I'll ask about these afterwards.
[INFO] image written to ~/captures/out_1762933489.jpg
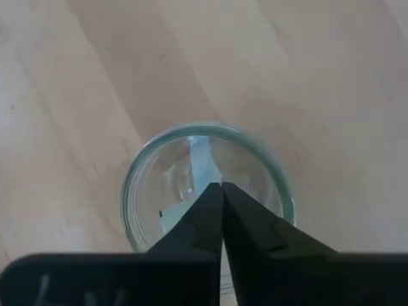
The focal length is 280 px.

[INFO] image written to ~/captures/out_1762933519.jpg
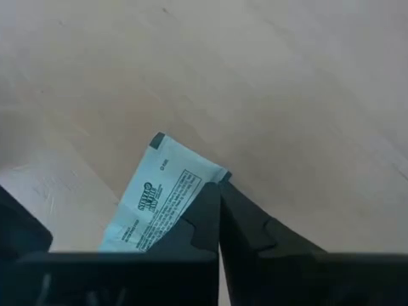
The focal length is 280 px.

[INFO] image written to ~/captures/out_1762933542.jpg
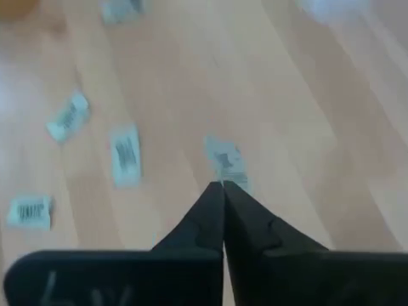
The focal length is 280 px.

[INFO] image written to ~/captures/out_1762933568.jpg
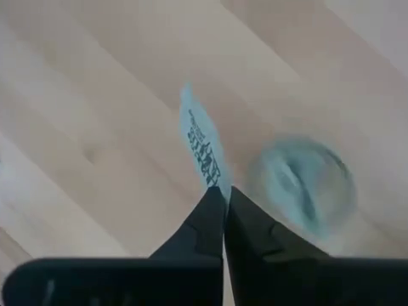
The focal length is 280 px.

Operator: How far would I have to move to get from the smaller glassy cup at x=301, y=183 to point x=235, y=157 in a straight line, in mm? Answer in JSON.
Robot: {"result_mm": 60}
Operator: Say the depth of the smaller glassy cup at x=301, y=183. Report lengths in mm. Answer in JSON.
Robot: {"result_mm": 236}
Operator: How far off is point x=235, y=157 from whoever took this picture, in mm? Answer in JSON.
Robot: {"result_mm": 241}
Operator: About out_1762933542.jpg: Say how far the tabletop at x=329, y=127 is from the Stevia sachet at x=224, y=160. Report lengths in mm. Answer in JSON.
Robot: {"result_mm": 104}
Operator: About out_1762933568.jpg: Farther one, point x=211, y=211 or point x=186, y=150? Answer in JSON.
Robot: {"result": "point x=186, y=150"}
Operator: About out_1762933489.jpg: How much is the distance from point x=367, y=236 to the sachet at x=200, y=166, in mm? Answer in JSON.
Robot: {"result_mm": 94}
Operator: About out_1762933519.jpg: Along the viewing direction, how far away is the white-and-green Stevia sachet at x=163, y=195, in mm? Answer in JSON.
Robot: {"result_mm": 99}
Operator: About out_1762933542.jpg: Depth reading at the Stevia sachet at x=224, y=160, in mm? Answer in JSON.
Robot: {"result_mm": 275}
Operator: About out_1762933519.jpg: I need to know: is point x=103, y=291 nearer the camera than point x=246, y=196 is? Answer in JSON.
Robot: {"result": true}
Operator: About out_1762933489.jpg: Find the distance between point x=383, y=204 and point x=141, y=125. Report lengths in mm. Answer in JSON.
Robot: {"result_mm": 135}
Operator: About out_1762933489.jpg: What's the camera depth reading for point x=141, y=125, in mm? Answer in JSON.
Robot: {"result_mm": 161}
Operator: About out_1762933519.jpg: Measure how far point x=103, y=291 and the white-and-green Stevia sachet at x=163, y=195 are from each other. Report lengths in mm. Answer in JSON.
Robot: {"result_mm": 65}
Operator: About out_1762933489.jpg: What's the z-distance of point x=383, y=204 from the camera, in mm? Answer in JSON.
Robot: {"result_mm": 141}
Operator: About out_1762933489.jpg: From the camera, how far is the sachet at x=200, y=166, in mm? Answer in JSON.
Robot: {"result_mm": 152}
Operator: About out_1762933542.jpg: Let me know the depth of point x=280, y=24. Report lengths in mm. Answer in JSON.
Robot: {"result_mm": 303}
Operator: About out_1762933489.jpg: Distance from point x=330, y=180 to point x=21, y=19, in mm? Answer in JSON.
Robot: {"result_mm": 208}
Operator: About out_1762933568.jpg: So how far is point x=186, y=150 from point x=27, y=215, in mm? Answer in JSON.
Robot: {"result_mm": 197}
